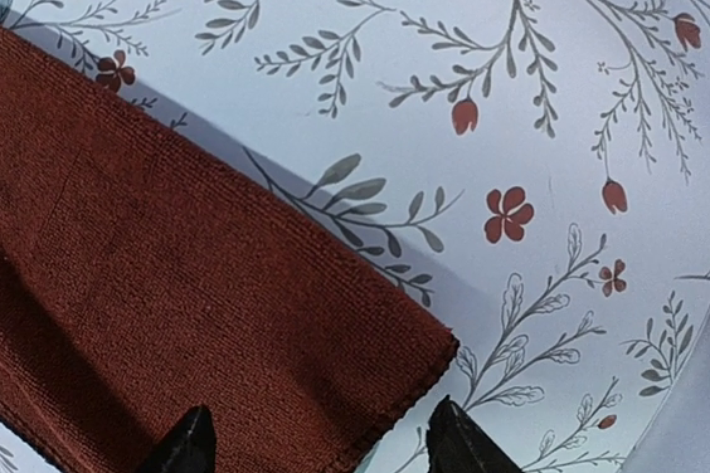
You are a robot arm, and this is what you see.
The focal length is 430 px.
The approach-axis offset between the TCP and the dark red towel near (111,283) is 37 mm.
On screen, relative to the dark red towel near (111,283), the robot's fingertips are lower.
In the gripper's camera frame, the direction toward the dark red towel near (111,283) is up.
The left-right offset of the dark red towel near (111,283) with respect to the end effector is 64 mm left.
